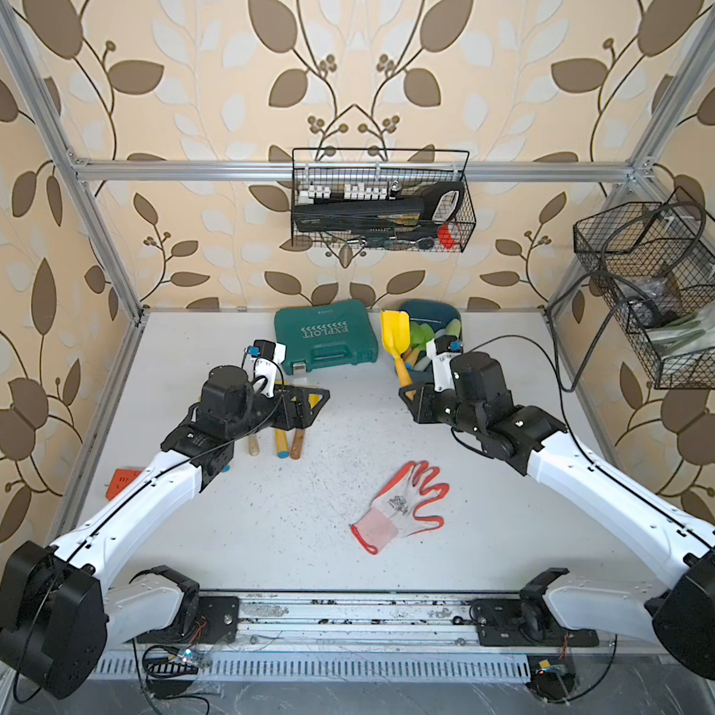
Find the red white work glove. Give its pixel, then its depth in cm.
(391, 516), 86.1 cm
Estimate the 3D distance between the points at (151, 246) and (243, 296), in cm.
27.1
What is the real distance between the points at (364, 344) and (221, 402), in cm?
55.3
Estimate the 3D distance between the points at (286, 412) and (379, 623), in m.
0.41
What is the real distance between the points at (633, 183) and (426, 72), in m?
0.51
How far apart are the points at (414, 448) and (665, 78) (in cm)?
85.3
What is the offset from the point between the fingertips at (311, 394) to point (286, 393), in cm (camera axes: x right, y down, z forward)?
-3.9, -1.0, -9.9
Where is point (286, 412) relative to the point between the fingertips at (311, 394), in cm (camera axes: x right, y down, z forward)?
-3.9, 2.0, -10.1
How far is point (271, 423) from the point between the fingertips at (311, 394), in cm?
11.5
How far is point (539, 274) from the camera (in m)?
1.17
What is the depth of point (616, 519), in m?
0.47
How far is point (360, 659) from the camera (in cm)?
72.3
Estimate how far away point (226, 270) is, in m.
1.16
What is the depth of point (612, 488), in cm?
48.3
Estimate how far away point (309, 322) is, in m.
1.14
